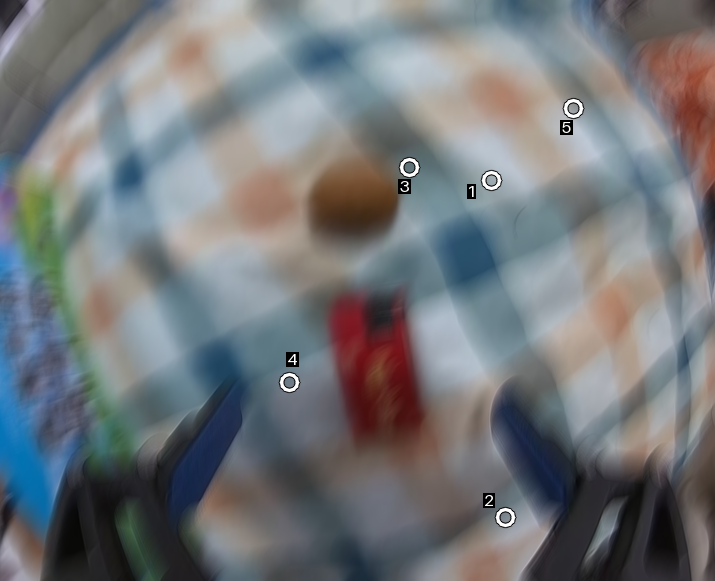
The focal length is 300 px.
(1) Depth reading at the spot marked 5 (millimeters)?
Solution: 128
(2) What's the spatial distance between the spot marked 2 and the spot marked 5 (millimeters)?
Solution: 267
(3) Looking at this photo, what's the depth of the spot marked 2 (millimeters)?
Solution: 137
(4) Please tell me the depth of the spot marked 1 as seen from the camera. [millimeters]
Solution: 135
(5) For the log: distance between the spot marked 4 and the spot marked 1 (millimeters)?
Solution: 145
